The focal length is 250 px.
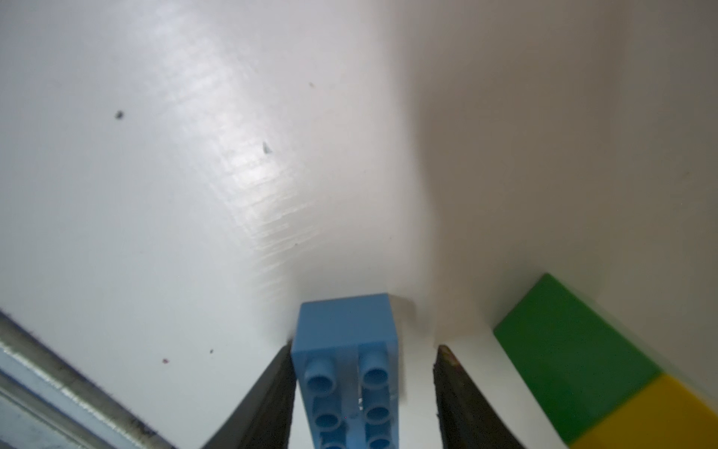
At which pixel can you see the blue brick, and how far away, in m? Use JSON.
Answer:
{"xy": [346, 322], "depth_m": 0.079}

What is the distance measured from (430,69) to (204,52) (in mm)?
54

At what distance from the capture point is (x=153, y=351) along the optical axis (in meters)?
0.089

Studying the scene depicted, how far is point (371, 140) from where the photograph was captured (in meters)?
0.070

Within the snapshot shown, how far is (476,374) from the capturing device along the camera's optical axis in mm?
116

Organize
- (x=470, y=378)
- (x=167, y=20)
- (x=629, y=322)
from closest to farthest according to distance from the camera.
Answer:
(x=167, y=20) → (x=470, y=378) → (x=629, y=322)

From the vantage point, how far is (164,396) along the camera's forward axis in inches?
3.86

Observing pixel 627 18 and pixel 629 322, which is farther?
pixel 629 322

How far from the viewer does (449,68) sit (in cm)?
6.5

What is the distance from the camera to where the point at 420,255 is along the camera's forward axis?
0.285ft

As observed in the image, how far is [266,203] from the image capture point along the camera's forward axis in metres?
0.073

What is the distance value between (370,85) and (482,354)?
0.112m

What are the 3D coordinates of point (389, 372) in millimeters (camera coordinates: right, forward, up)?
(8, 72, -41)

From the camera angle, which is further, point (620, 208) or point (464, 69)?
point (620, 208)

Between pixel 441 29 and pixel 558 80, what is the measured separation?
3.7 centimetres

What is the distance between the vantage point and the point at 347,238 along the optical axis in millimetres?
81

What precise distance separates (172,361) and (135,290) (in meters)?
0.030

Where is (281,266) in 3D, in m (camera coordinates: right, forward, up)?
(-0.026, 0.082, -0.014)
